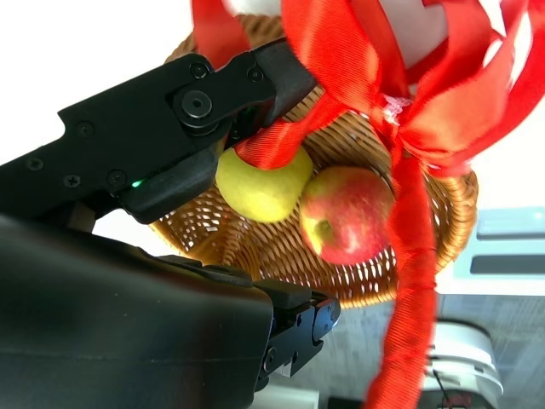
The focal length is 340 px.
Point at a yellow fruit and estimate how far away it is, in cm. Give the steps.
Location: (260, 182)
Edges: (217, 186), (307, 183)
Size in pixels = √((307 - 217)² + (186 - 183)²) = 90 px
True size ≈ 5.7 cm
Distance from the camera = focal length · true size / size in pixels = 340 · 5.7 / 90 = 21.5 cm
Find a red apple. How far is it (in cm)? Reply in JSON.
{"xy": [344, 214], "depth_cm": 19.6}
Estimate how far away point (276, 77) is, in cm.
9.3
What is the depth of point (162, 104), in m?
0.079
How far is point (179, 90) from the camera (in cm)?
8.2
